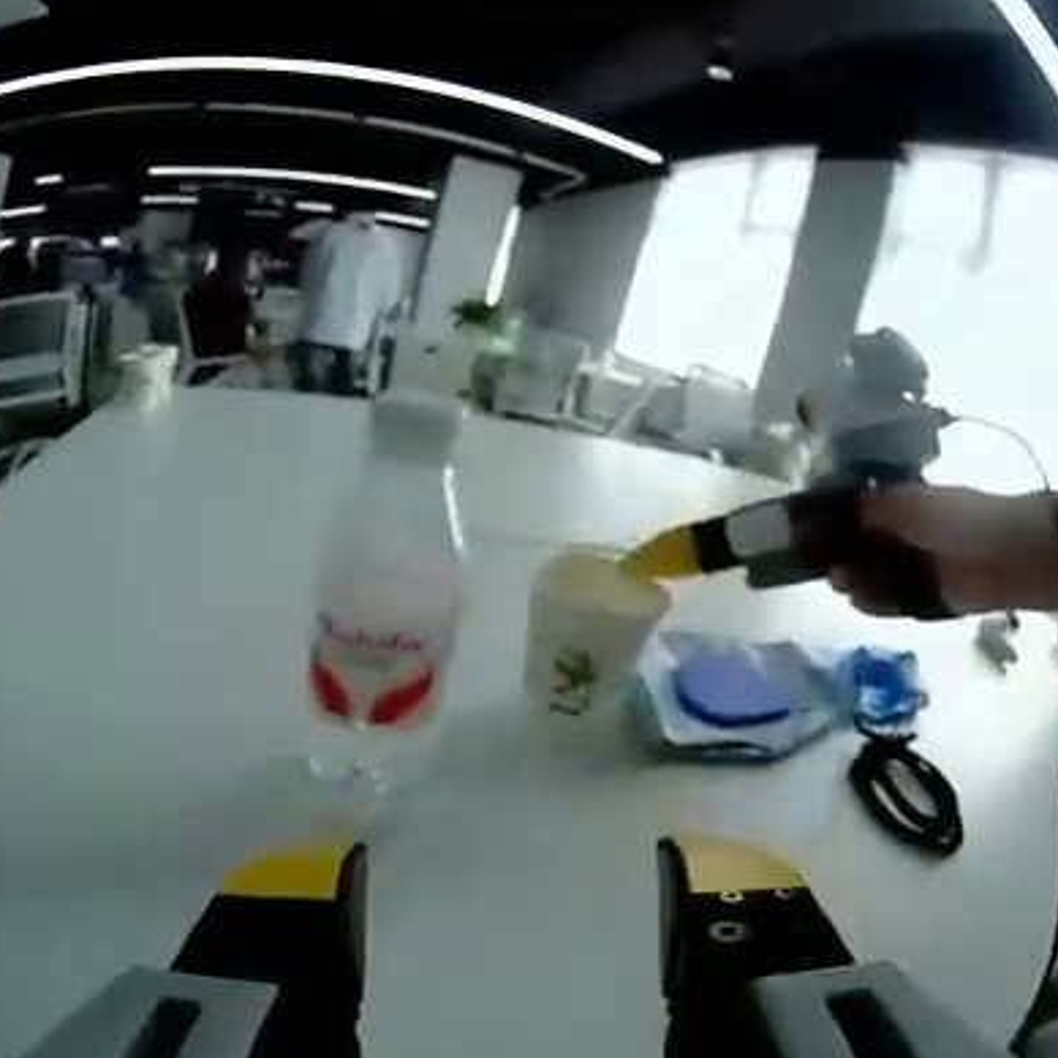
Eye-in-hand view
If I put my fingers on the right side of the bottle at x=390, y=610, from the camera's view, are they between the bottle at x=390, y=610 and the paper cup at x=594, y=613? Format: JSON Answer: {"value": "yes"}
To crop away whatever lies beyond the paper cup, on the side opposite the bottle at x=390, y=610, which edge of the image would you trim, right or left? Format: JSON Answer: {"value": "right"}
